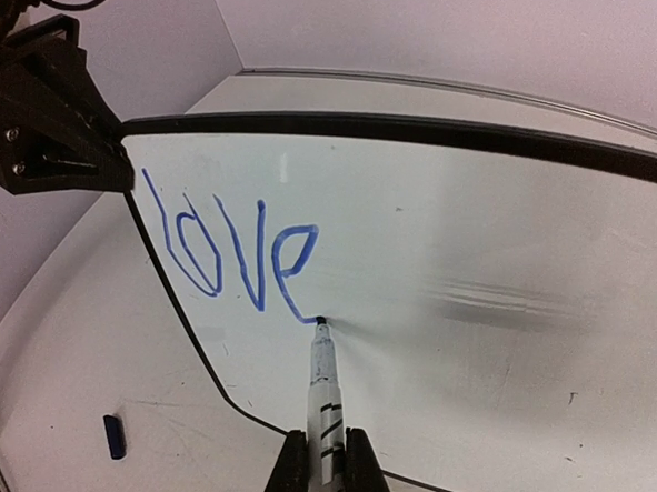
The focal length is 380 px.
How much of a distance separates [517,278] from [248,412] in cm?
21.0

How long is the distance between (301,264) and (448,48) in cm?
48.2

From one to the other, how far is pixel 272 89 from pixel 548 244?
1.930ft

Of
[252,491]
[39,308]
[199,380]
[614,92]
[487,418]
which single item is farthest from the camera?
[39,308]

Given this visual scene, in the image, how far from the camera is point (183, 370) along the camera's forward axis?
309 millimetres

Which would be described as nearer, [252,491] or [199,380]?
[252,491]

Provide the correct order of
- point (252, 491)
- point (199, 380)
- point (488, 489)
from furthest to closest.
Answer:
1. point (199, 380)
2. point (252, 491)
3. point (488, 489)

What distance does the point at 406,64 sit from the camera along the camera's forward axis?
534 millimetres

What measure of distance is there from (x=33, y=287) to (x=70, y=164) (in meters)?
0.441

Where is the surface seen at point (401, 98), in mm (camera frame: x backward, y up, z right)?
(-486, 200, 99)

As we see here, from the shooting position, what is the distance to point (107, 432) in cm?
27.4

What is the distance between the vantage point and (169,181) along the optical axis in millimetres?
133

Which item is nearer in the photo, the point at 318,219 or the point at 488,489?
the point at 318,219

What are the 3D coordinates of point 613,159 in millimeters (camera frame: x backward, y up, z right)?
(-65, 19, 61)

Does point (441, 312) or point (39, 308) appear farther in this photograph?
point (39, 308)

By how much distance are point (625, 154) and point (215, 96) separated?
68.1cm

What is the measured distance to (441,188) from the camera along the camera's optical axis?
90 millimetres

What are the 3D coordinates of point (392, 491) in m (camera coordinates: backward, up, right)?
(-0.070, -0.053, 0.014)

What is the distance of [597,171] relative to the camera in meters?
0.069

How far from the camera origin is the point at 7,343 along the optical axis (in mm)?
390

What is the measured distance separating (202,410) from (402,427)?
0.187 meters

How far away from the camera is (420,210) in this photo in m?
0.096

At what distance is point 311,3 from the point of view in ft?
1.722
